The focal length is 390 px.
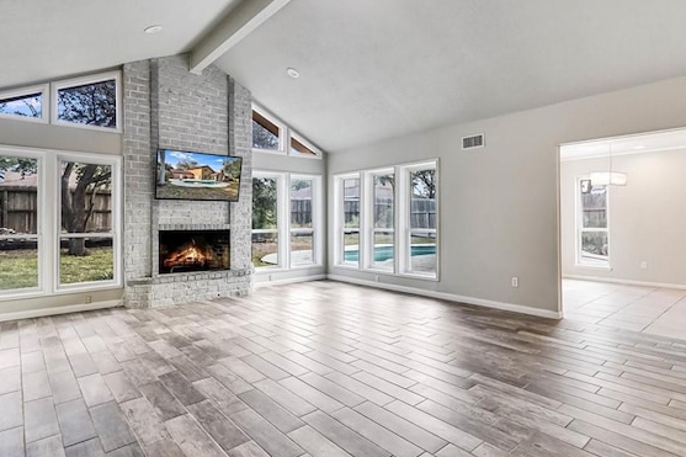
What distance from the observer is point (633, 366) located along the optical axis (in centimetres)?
339

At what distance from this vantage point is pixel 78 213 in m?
5.53

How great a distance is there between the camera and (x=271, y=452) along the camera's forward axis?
2.13 metres

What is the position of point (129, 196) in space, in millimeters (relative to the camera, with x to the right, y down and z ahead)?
(-3132, -470, 5722)

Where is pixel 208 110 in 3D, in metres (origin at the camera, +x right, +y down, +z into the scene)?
(-2.23, -1.97, 6.49)

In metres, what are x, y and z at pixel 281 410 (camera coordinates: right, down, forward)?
(-0.41, 1.22, 2.61)

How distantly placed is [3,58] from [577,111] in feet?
20.9

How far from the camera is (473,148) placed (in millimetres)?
5798

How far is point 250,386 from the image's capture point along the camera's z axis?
2983 mm

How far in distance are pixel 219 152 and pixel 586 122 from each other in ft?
17.6

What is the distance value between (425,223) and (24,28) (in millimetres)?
5664

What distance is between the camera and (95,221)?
18.6 feet

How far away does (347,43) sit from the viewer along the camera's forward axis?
4980mm

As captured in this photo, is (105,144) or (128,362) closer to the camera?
(128,362)

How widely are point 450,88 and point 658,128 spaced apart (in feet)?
7.65

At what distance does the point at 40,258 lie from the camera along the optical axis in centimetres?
520

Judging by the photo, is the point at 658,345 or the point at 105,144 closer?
the point at 658,345

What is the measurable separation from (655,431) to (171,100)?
6696mm

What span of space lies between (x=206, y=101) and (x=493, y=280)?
5.32 meters

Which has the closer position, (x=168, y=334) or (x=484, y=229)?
(x=168, y=334)

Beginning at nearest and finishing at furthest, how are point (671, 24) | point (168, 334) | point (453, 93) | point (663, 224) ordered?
point (671, 24) < point (168, 334) < point (453, 93) < point (663, 224)

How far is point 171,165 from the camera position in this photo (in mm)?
5841

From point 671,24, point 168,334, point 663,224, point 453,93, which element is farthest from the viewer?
point 663,224
